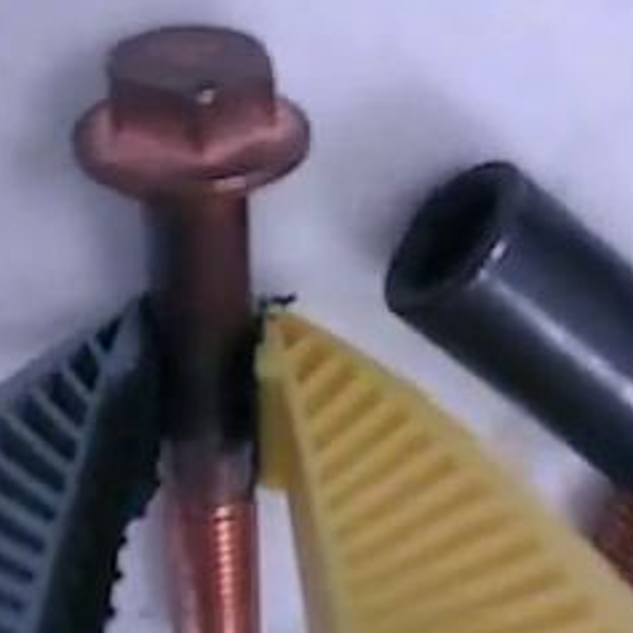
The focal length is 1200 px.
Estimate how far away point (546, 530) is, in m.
0.094
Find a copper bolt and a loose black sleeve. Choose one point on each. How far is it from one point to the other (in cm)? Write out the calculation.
Copper bolt: at (188, 118), depth ≈ 10.3 cm
Loose black sleeve: at (575, 337), depth ≈ 11.2 cm
Gap in the image plane ≈ 4.1 cm
Depth gap = 11.2 − 10.3 = 0.9 cm
Total distance = √(gap in the image plane² + depth gap²) = √(4.1² + 0.9²) = 4.2 cm
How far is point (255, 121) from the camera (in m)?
0.105
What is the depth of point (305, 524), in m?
0.102
